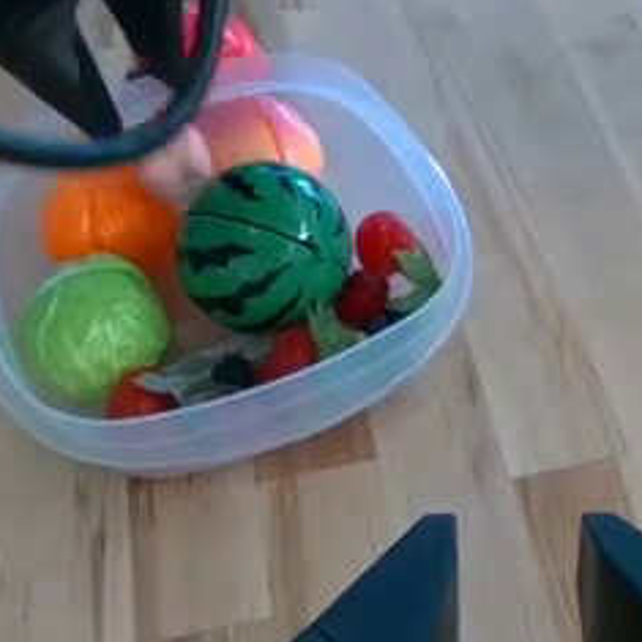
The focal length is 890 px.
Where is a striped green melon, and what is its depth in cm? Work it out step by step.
Location: (269, 230)
Edges: (184, 286), (341, 207)
Apparent span = √((341 - 184)² + (286 - 207)²) = 176 px
True span ≈ 5.8 cm
Distance = focal length × true span / apparent span = 890 × 5.8 / 176 = 29.3 cm
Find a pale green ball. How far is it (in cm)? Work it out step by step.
Location: (91, 318)
Edges: (29, 370), (151, 287)
Apparent span = √((151 - 29)² + (370 - 287)²) = 148 px
True span ≈ 4.9 cm
Distance = focal length × true span / apparent span = 890 × 4.9 / 148 = 29.5 cm
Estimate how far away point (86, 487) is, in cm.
31.2
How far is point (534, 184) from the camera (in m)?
0.400
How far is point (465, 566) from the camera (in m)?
0.295
